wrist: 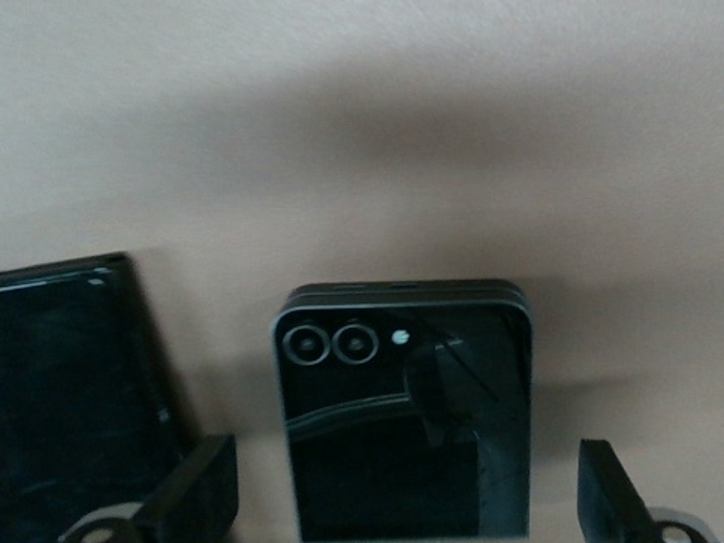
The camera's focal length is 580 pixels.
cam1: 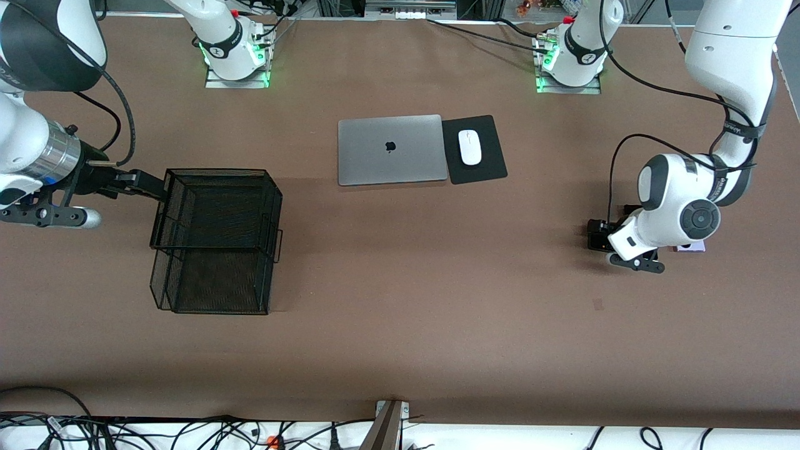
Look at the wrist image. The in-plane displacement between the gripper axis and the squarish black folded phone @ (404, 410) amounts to 0.1 cm left and 1.2 cm up.
